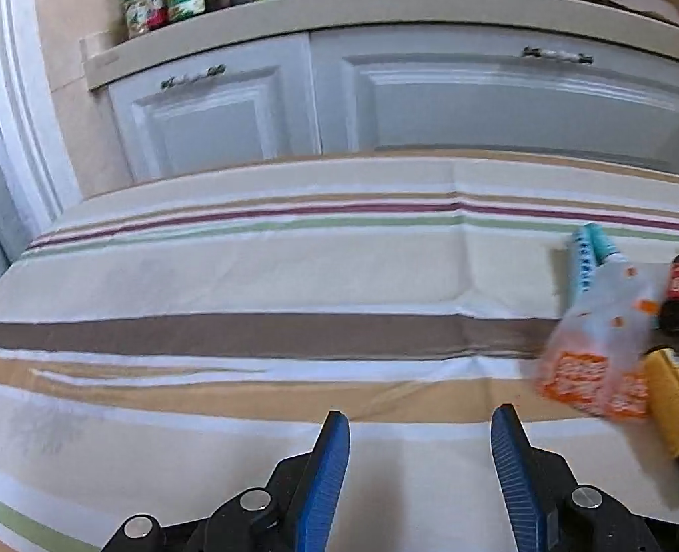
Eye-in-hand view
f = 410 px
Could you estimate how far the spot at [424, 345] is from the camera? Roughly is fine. 192 millimeters
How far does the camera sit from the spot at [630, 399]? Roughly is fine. 136 millimeters
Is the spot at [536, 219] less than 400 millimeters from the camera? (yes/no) yes
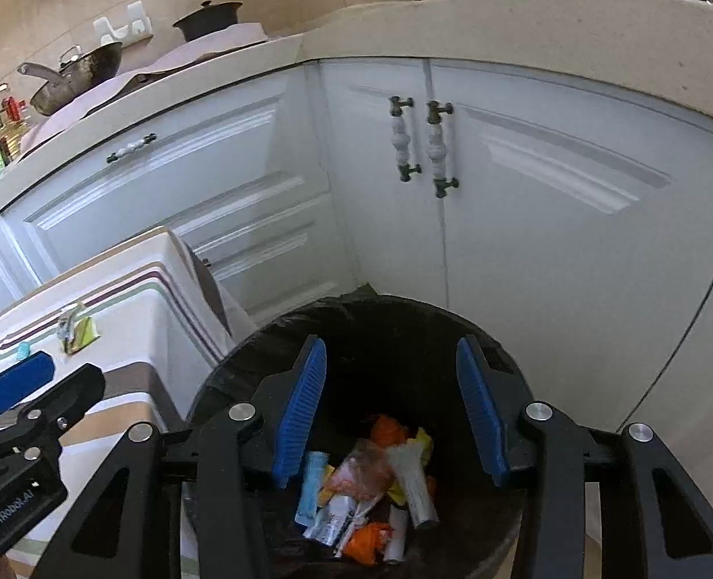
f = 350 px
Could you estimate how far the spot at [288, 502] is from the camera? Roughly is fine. 324 millimeters
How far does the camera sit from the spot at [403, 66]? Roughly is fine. 372 millimeters
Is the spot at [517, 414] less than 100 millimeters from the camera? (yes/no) yes
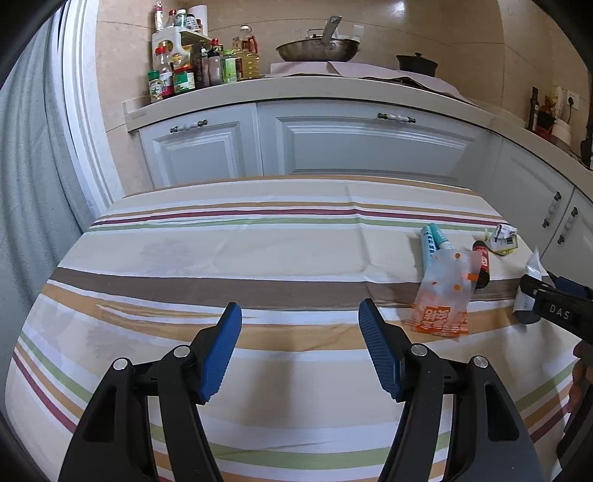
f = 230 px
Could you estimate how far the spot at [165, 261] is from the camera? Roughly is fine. 223 millimeters
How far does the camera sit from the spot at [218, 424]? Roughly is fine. 107 millimeters
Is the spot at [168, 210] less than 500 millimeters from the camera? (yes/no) yes
